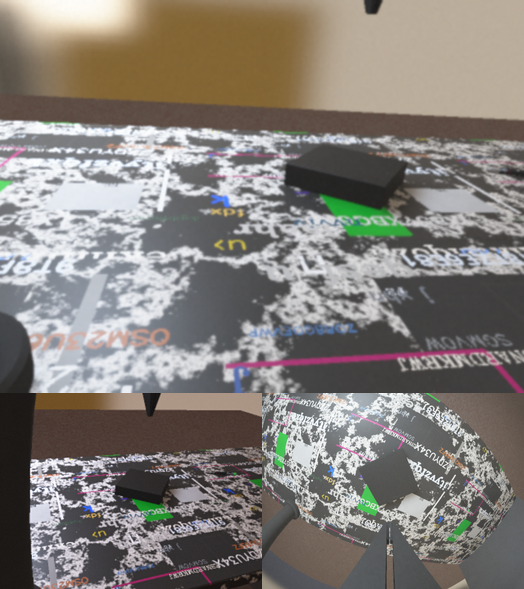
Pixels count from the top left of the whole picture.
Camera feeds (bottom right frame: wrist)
gripper tip distance to the box (centimetres): 16.6
gripper tip distance to the pen (centimetres): 34.3
